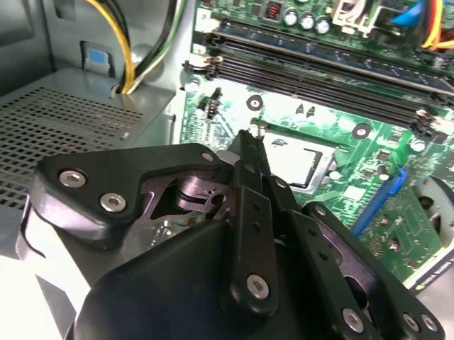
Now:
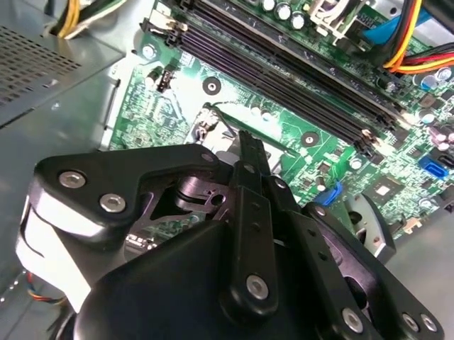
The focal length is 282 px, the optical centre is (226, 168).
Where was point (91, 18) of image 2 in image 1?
[143, 72]
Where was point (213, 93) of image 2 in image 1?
[257, 109]
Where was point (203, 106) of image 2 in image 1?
[251, 122]
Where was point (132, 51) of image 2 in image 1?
[180, 88]
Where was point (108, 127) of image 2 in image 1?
hidden
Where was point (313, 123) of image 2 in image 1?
[361, 115]
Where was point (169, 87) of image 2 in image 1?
[217, 112]
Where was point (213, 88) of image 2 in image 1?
[256, 104]
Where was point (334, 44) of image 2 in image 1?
[365, 36]
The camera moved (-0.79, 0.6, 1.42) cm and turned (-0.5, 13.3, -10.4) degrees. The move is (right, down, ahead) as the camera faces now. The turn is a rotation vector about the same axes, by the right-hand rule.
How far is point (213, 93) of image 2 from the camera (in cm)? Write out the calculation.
Match in image 1: (257, 109)
Lens distortion: small
Without the rotation = (257, 109) rotated by (0.5, -13.3, 10.4) degrees = (202, 107)
Shift in y = 107 - 93 = 14 px
Pixels from centre = 107 - 168 = -61 px
Depth = (focal length * move down - pixels from centre * move ahead) / shift = (282 * 0.6 - (-61) * 1.42) / 14 = (169.2 - (-86.62)) / 14 = 255.82 / 14 = 18.3 cm
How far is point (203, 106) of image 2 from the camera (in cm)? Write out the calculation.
Match in image 1: (251, 122)
Lens distortion: small
Without the rotation = (251, 122) rotated by (0.5, -13.3, 10.4) degrees = (194, 119)
Shift in y = 119 - 106 = 13 px
Pixels from centre = 119 - 168 = -49 px
Depth = (focal length * move down - pixels from centre * move ahead) / shift = (282 * 0.6 - (-49) * 1.42) / 13 = (169.2 - (-69.58)) / 13 = 238.78 / 13 = 18.4 cm
